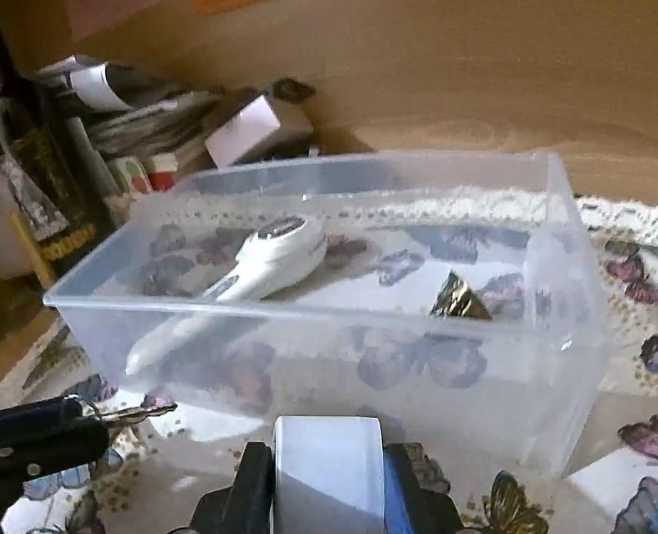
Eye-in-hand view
Judge whether the dark wine bottle at 34,150 lies more than 0.15 m away from the camera. Answer yes or no.
=> Yes
Can you tell me which is farther away, the white rectangular block at 330,485 or the point at 321,193?
=> I'd go with the point at 321,193.
Find which of the point at 16,218 and the point at 555,508 lies farther from the camera.
=> Probably the point at 16,218.
How far off is the point at 178,160 from whoever took this picture in m? Roughly is fine.
=> Looks like 0.35 m.
does the camera sit more than 0.7 m from the point at 319,87
Answer yes or no.
=> No
From the viewpoint of this shot, is the point at 113,248 under 0.1 m away? Answer yes or no.
=> No
what is distance of the point at 514,262 to the camera
[m] Roughly is fine.
=> Somewhere near 0.27 m.
Find the real distance, not the image one, between the white rectangular block at 330,485 and the point at 16,218. [m] Roughly is fine.
=> Around 0.42 m, point to point.
